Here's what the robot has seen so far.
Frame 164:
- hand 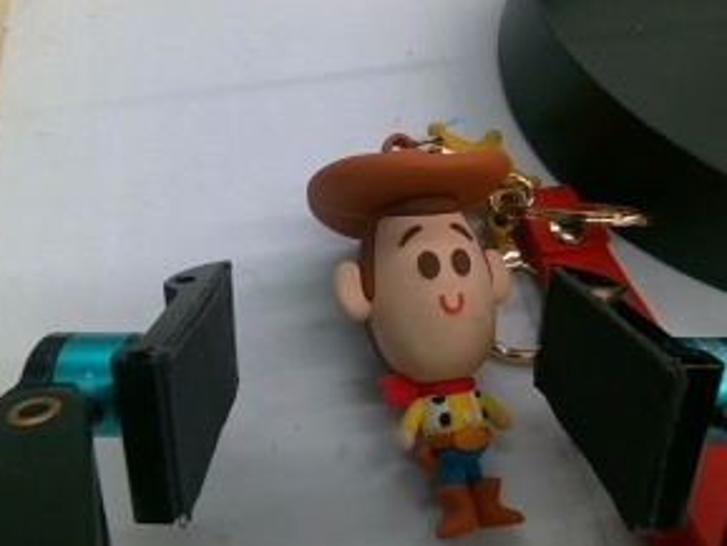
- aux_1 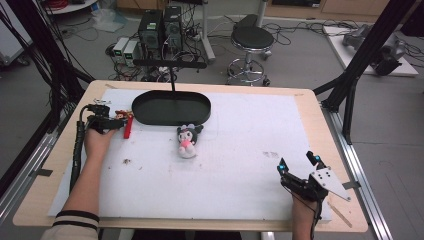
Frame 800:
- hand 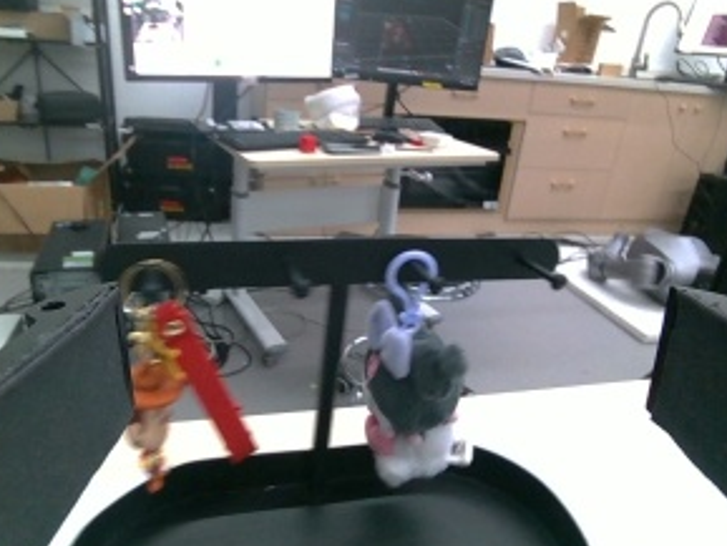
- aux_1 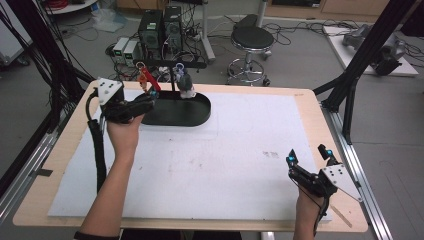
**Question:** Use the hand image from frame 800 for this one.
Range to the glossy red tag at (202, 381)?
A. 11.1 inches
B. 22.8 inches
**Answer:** A. 11.1 inches

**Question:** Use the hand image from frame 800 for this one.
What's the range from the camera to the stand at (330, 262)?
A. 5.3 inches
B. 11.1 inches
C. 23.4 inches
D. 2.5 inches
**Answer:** B. 11.1 inches

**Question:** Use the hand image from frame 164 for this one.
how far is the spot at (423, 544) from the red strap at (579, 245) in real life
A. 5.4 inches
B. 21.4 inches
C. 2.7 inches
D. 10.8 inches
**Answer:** C. 2.7 inches

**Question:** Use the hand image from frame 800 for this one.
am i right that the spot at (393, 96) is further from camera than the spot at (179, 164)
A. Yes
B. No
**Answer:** B. No

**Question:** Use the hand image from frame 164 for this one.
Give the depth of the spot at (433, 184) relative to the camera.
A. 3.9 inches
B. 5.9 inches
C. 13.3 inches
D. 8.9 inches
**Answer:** A. 3.9 inches

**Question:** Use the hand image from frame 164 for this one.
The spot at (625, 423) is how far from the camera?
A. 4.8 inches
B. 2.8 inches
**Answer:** B. 2.8 inches

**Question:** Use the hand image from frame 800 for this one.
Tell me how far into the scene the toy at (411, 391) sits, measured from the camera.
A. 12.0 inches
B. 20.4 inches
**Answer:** A. 12.0 inches

